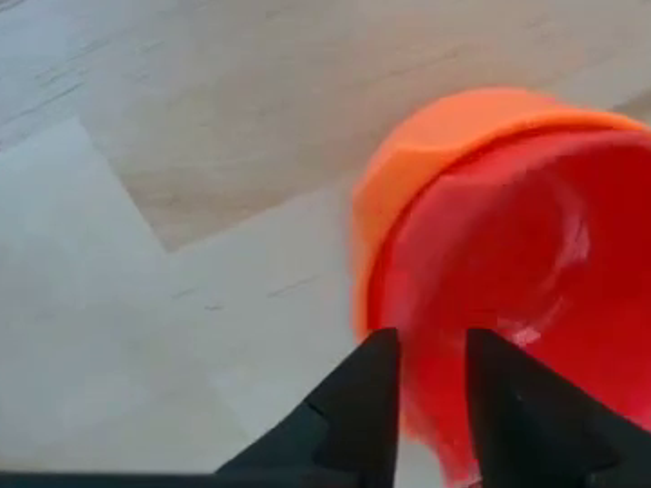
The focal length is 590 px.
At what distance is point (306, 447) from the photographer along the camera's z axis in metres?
0.063

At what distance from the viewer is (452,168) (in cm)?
11.3

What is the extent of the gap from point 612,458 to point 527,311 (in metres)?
0.106

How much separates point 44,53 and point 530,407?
0.461ft

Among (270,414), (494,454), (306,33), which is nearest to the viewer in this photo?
(494,454)

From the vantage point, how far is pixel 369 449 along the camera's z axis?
0.206 ft

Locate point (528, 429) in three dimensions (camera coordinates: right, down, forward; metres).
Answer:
(0.025, 0.023, 0.069)

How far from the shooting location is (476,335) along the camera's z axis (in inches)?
3.95

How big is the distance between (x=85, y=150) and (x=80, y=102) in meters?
0.013

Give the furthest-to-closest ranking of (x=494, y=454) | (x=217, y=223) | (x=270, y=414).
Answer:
(x=270, y=414)
(x=217, y=223)
(x=494, y=454)

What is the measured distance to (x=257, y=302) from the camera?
0.184 m

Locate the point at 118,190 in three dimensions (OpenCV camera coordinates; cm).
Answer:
(-5.6, -1.4, 16.7)

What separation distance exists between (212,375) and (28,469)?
0.238 ft

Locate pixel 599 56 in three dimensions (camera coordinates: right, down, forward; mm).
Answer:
(77, -53, 158)

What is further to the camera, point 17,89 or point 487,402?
point 17,89

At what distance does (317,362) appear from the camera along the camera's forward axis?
7.71 inches

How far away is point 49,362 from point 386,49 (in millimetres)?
138

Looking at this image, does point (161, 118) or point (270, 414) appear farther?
point (270, 414)

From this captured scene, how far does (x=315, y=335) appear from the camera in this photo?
19.1 cm

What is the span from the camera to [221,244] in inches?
6.91

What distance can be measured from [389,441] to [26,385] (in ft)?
0.513

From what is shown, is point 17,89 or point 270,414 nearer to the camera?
point 17,89

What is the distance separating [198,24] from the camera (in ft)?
0.492
